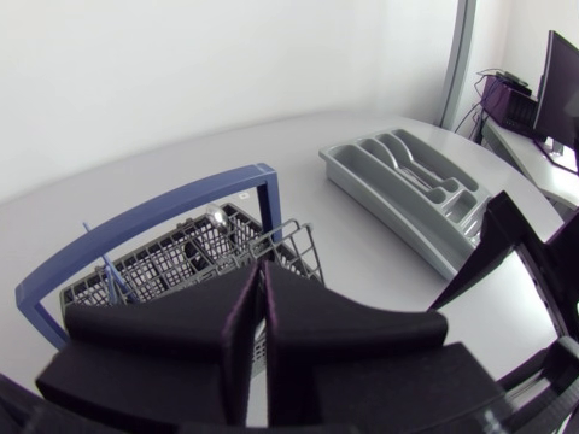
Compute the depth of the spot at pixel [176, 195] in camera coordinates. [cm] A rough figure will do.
16 centimeters
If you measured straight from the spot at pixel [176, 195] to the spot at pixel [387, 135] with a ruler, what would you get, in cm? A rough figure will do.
56 centimeters
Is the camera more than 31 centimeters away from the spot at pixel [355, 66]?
Yes
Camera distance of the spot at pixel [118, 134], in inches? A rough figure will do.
21 inches
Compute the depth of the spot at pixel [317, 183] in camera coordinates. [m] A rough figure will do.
0.54 meters
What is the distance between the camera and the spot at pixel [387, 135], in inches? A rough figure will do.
24 inches
